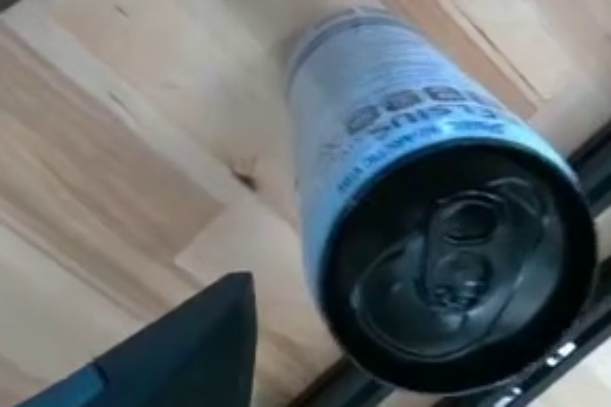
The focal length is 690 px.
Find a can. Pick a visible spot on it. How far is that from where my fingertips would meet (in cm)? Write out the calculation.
Where the fingertips would meet: at (454, 302), depth: about 10.9 cm
Can: at (443, 207), depth: about 12.7 cm
Forward = object depth - fingertip depth = 12.7 - 10.9 = 1.8 cm
Right of the fingertips: about 0.0 cm
Down from the fingertips: about -1.4 cm
Total distance = sqrt(forward^2 + right^2 + down^2) = sqrt(1.8^2 + 0.0^2 + (-1.4)^2) = 2.3 cm
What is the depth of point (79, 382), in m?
0.07
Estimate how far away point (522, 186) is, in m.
0.13
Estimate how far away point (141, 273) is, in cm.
28.7
